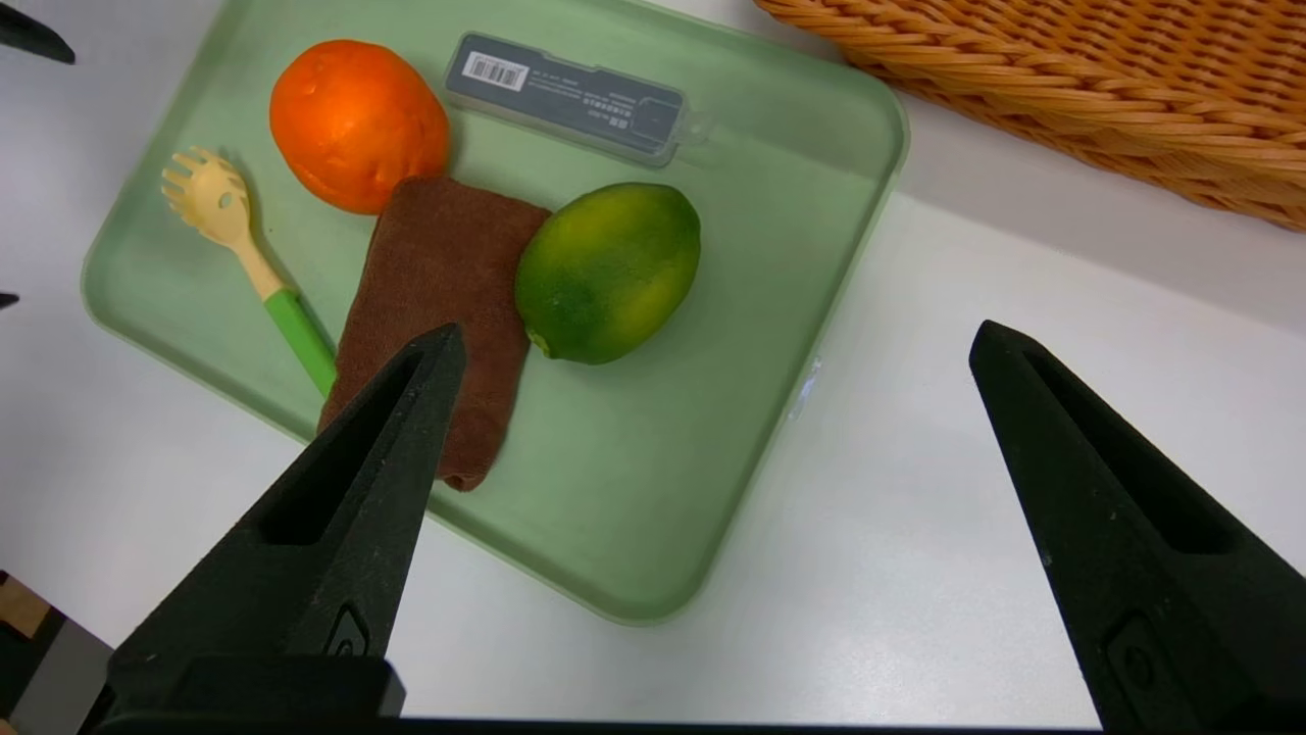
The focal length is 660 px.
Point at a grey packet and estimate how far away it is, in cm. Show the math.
Pixel: (566, 99)
Edge pixels: (554, 134), (576, 62)
Apparent span = sqrt((576 - 554)^2 + (134 - 62)^2) = 75 px
Real span: about 3.7 cm
Distance = focal length * real span / apparent span = 660 * 3.7 / 75 = 32.6 cm
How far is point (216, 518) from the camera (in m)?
0.337
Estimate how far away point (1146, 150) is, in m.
0.254
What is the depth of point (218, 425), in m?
0.346
